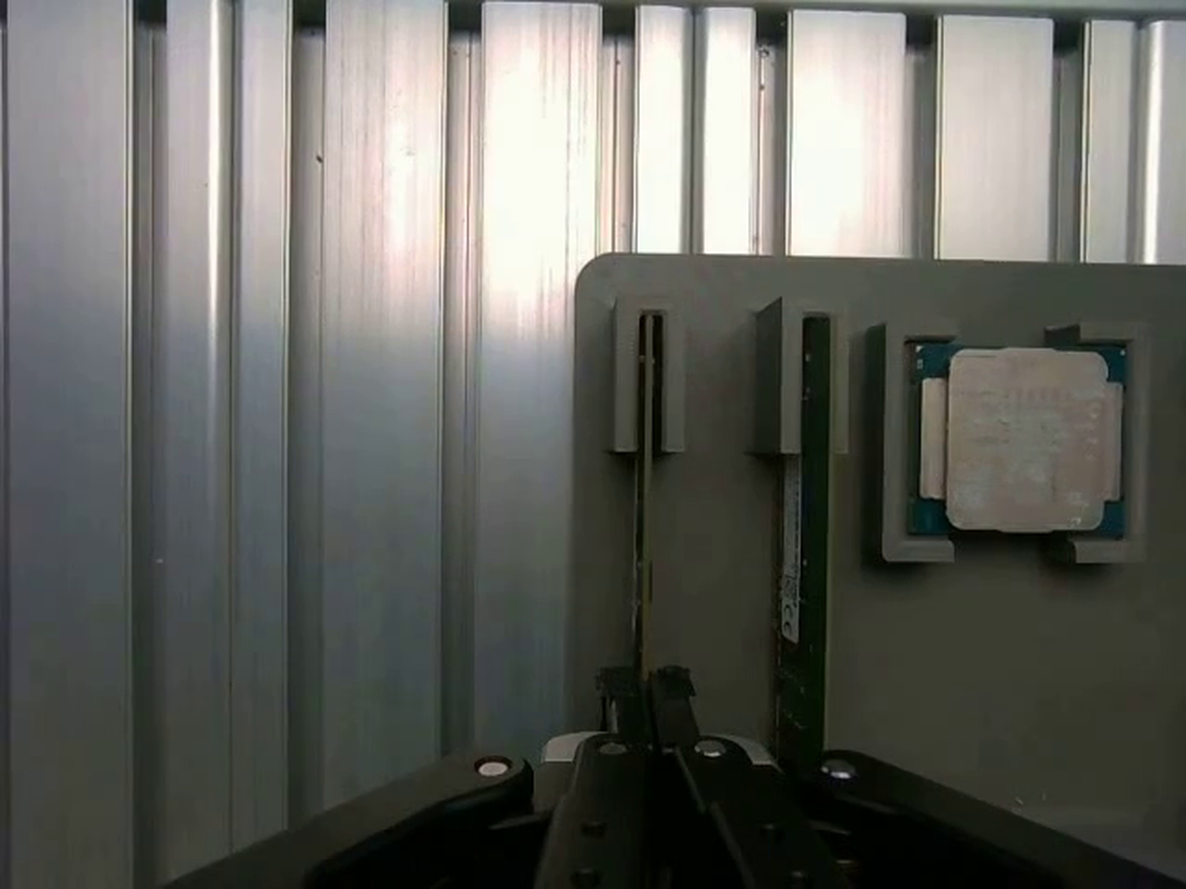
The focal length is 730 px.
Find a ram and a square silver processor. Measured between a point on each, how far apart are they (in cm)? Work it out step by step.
Ram: pixel (645, 482), depth ≈ 16.2 cm
Square silver processor: pixel (1025, 441), depth ≈ 17.0 cm
Offset across the image ≈ 9.1 cm
Depth offset = 17.0 − 16.2 = 0.8 cm
Total distance = √(offset across the image² + depth offset²) = √(9.1² + 0.8²) = 9.1 cm
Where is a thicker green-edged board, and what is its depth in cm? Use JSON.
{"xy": [812, 517], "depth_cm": 16.1}
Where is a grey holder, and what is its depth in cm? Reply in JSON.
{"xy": [723, 612], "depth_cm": 18.2}
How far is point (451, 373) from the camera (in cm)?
19.0
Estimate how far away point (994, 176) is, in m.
0.190
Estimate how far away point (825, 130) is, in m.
0.190
